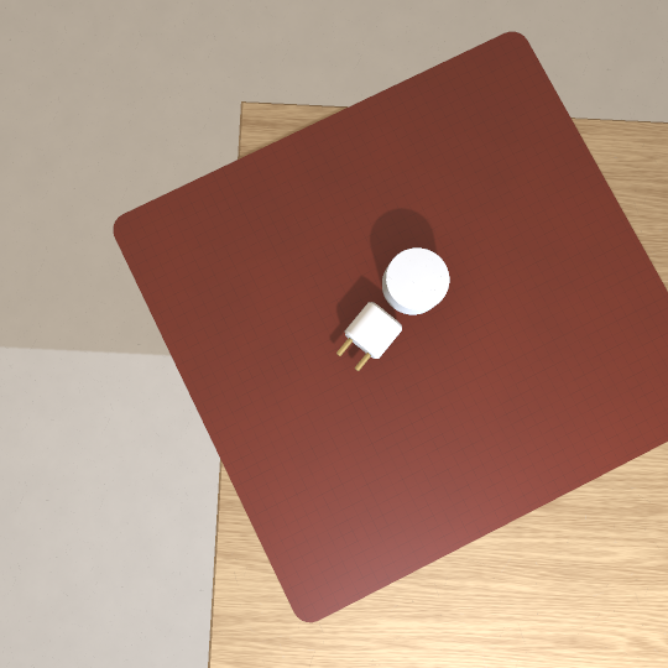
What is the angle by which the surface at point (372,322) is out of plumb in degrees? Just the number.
89
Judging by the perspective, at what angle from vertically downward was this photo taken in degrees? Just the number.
8
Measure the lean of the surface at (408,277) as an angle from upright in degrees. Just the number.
90
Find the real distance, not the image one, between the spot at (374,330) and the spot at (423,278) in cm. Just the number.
6
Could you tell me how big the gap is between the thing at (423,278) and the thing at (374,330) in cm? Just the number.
1
